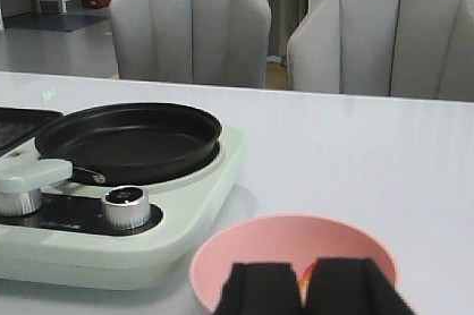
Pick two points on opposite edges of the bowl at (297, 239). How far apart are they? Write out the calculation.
Actual size ≈ 13.4 cm
Edges: (190, 271), (380, 243)
Size in pixels = √((380 − 190)² + (271 − 243)²) = 192 px
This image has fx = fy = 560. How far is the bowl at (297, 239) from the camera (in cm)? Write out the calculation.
Distance = focal length × actual size / size in pixels = 560 × 13.4 / 192 = 39.1 cm
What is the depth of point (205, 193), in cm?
44.8
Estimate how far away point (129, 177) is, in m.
0.45
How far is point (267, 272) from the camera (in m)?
0.11
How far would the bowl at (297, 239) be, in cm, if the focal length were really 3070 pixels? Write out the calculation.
Distance = focal length × actual size / size in pixels = 3070 × 13.4 / 192 = 214.3 cm
